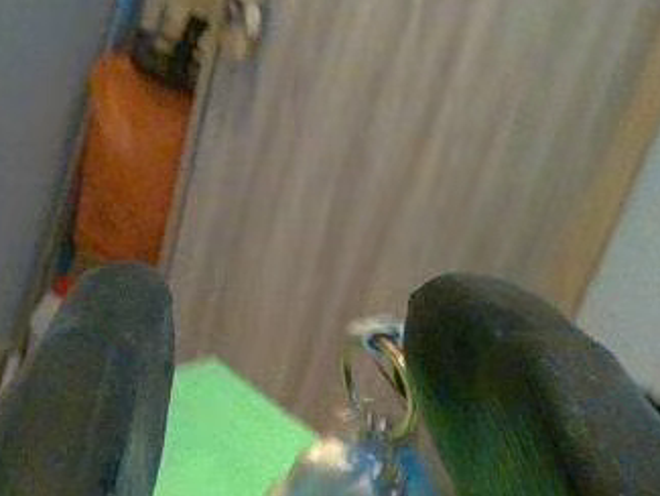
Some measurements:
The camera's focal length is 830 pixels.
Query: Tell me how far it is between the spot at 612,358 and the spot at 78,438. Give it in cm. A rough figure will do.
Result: Roughly 5 cm
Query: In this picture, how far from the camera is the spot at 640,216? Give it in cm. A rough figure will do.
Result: Roughly 73 cm
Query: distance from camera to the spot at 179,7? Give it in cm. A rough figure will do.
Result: Roughly 115 cm
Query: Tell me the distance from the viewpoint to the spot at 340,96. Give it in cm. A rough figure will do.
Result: Roughly 94 cm
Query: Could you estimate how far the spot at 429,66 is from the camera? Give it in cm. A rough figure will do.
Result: Roughly 91 cm
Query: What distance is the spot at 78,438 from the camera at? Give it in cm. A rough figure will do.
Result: Roughly 6 cm
